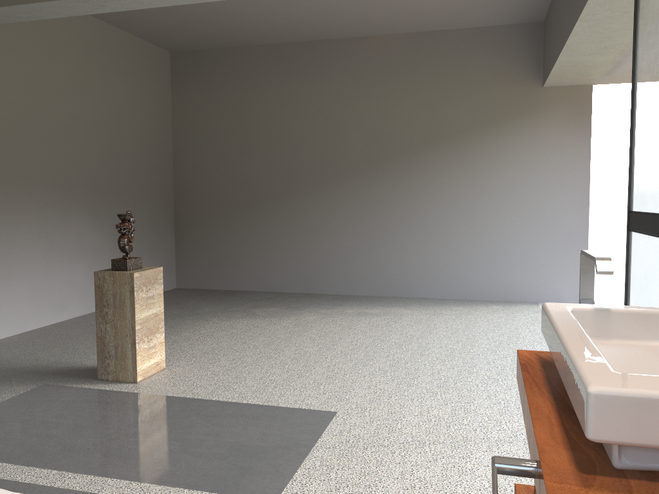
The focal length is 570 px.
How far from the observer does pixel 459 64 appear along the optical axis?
6281mm

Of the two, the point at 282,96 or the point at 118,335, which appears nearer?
the point at 118,335

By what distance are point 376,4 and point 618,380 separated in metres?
5.21

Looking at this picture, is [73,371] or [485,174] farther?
[485,174]

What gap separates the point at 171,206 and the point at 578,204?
4.82m

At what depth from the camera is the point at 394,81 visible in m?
6.48

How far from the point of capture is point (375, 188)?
261 inches

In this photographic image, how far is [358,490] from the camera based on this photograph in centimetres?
224

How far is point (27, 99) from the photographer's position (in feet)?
16.3

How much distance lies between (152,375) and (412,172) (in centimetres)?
386

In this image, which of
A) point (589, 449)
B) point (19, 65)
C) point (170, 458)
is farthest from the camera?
point (19, 65)

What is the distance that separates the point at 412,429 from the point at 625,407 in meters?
2.09

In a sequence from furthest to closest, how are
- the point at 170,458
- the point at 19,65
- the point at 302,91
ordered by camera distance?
1. the point at 302,91
2. the point at 19,65
3. the point at 170,458

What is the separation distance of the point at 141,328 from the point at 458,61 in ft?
14.8

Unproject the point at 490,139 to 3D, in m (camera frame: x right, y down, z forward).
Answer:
(1.76, -1.12, 6.26)

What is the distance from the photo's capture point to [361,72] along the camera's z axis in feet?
21.6

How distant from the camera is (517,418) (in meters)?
2.97

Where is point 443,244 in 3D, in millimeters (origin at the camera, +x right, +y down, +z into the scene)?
(1295, 32, 6470)

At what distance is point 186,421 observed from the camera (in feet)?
9.68

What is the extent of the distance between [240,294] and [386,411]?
407 cm

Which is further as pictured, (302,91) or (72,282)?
(302,91)

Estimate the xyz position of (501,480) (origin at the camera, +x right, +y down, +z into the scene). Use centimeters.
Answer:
(70, 97, 232)

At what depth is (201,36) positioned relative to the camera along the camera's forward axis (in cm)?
650
